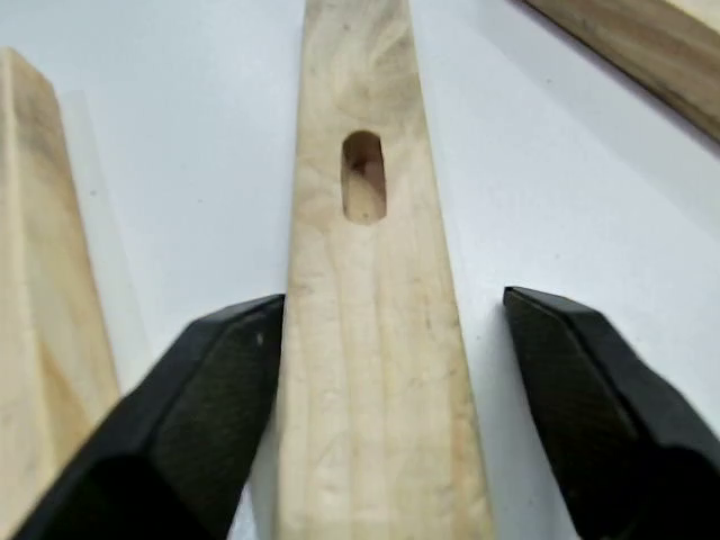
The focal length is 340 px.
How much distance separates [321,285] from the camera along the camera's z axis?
8.3 centimetres

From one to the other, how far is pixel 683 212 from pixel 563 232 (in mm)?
43

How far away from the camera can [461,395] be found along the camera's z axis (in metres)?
0.074

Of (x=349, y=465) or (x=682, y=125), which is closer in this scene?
(x=349, y=465)

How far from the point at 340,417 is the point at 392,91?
96 mm

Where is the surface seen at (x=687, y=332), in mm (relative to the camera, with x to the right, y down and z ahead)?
(90, 13, 97)

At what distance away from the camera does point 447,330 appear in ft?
0.260

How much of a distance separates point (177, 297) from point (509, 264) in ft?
0.338

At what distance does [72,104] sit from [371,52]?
0.125m

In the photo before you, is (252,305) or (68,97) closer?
(252,305)

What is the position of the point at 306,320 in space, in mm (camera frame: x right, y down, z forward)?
(-16, 8, 80)

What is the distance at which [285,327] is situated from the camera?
81 millimetres

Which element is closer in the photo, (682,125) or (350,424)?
(350,424)

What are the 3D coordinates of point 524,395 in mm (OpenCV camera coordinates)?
(40, 28, 90)

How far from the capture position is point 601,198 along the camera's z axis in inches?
4.60

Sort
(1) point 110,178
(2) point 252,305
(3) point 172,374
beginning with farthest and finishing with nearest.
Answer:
(1) point 110,178
(2) point 252,305
(3) point 172,374

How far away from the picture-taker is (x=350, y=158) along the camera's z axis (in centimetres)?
10.4

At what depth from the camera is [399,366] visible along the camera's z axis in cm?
7.5

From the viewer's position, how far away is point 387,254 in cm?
8.5

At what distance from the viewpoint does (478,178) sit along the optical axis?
0.121m

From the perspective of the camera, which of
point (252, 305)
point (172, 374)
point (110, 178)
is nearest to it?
point (172, 374)

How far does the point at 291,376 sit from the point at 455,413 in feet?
0.119

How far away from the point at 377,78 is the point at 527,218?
0.067 m
